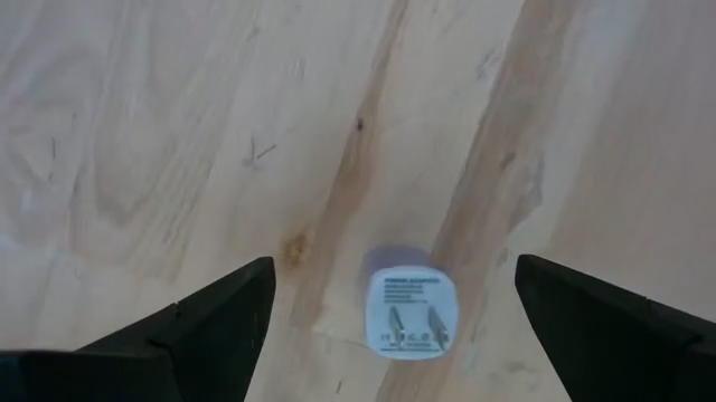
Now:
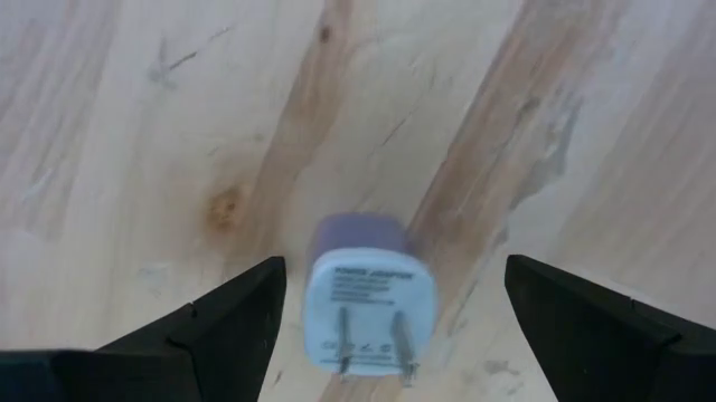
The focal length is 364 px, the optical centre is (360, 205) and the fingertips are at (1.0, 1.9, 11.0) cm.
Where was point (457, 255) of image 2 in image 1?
[470, 273]
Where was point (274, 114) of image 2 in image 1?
[328, 182]
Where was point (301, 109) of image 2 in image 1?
[347, 177]
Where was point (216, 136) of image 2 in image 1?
[288, 200]
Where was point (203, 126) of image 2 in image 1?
[279, 194]
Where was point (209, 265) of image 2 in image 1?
[286, 294]
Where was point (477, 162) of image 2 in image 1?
[477, 200]
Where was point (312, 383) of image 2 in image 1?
[370, 385]
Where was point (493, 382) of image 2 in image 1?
[515, 379]
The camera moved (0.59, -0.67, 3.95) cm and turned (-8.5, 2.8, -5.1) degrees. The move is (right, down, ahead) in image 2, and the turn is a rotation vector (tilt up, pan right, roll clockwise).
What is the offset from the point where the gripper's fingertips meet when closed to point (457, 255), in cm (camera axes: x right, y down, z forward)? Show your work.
Same point in image 1: (470, 273)
Lens distortion: small
With the camera's turn undone = (470, 273) rotated by (8.5, -2.8, 5.1) degrees = (445, 226)
Shift in y = 226 - 255 = -29 px
Pixels from centre = 226 - 205 = 21 px
Depth = (focal length * move down - pixels from centre * move ahead) / shift = (364 * (-0.67) - 21 * 3.95) / (-29) = (-243.88 - 82.95) / (-29) = -326.83 / (-29) = 11.3 cm
Right of the camera = (x - centre x) * depth / focal length = (457 - 360) * 11.3 / 364 = 3.0 cm
Down from the camera = (y - centre y) * depth / focal length = (255 - 205) * 11.3 / 364 = 1.6 cm
Offset = (right, down, depth) - fingertips = (3.0, 1.6, 11.3) - (1.0, 1.9, 11.0) = (2.0, -0.3, 0.3) cm
Is that point where the fingertips would close? maybe
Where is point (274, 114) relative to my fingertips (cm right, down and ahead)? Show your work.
Same point in image 1: (328, 182)
Lens distortion: small
With the camera's turn undone = (328, 182) rotated by (8.5, -2.8, 5.1) degrees = (314, 123)
Shift in x = 314 - 274 = 40 px
Pixels from centre = 314 - 360 = -46 px
Depth = (focal length * move right - pixels from centre * move ahead) / shift = (364 * 0.59 - (-46) * 3.95) / 40 = (214.76 - (-181.7)) / 40 = 396.46 / 40 = 9.9 cm
Right of the camera = (x - centre x) * depth / focal length = (274 - 360) * 9.9 / 364 = -2.3 cm
Down from the camera = (y - centre y) * depth / focal length = (114 - 205) * 9.9 / 364 = -2.5 cm
Offset = (right, down, depth) - fingertips = (-2.3, -2.5, 9.9) - (1.0, 1.9, 11.0) = (-3.3, -4.4, -1.1) cm
Is that point where the fingertips would close? no
